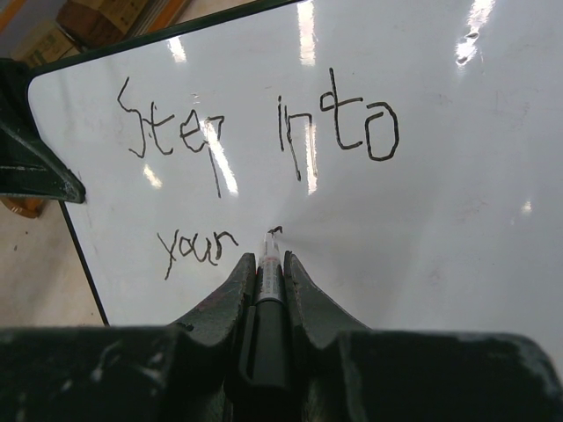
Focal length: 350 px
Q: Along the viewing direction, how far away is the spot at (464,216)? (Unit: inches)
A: 7.1 inches
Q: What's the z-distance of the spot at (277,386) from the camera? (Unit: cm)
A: 7.0 centimetres
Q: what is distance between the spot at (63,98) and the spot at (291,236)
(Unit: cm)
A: 19.5 centimetres
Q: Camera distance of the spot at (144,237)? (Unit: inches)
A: 10.5 inches
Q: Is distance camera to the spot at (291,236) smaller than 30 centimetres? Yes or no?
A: yes
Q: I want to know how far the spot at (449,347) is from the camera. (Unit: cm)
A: 3.3 centimetres
